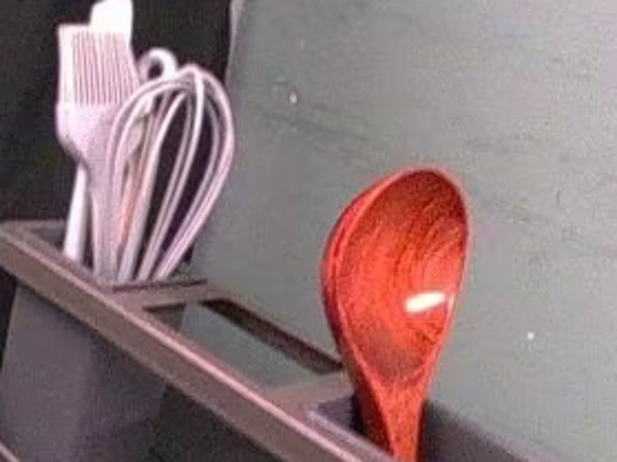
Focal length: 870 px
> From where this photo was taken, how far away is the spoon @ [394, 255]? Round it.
The depth is 0.27 m.
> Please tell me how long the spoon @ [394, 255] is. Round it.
That's around 0.07 m.
